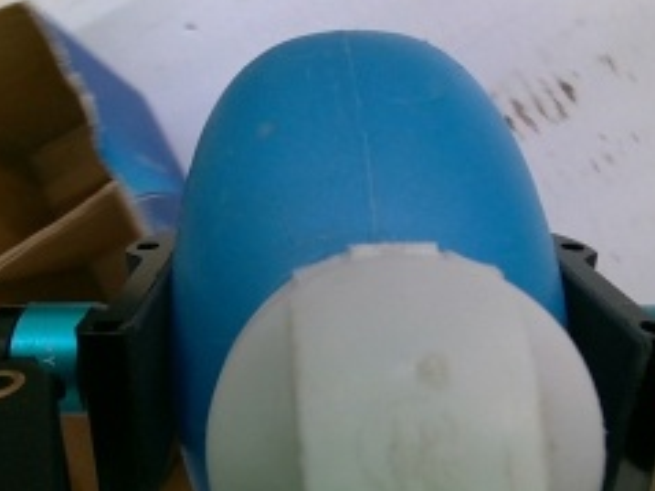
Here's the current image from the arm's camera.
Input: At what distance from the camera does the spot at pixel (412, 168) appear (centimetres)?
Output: 8.1
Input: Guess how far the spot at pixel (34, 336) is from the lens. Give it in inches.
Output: 3.2
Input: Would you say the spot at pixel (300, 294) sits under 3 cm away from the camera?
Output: no
